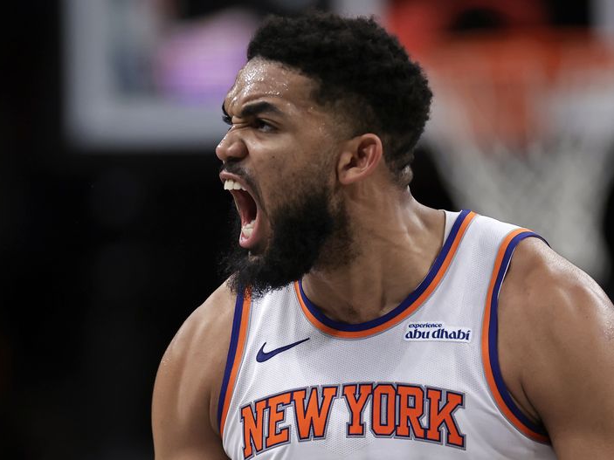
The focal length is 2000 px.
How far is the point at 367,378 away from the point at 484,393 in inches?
17.2

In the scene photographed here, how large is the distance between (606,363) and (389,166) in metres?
1.09

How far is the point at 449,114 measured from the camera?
13.6 m

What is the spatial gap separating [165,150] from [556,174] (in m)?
2.90

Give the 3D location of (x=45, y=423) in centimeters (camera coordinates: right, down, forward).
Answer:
(-208, 155, 1594)

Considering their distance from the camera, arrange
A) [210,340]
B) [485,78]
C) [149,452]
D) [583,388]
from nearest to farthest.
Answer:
1. [583,388]
2. [210,340]
3. [485,78]
4. [149,452]

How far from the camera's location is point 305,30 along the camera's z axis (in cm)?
554

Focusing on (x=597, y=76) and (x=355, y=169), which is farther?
(x=597, y=76)

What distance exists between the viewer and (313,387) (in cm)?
546

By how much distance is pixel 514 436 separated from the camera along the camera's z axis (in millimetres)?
5051

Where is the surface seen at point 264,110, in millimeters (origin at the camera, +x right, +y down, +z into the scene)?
(-115, -320, 5352)

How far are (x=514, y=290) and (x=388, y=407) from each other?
455 mm

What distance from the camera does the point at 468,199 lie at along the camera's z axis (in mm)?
13875

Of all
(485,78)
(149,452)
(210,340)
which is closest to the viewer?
(210,340)

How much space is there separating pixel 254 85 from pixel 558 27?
8860 millimetres

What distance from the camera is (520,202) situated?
13.3 metres

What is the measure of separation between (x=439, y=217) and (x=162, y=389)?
3.12 feet

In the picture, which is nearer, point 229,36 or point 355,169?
point 355,169

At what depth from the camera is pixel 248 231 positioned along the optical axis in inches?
221

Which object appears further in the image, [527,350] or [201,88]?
[201,88]

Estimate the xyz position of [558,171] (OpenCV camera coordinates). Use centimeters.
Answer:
(172, -40, 1367)

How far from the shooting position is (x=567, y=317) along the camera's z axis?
4.96 metres

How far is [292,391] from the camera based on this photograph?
549 cm
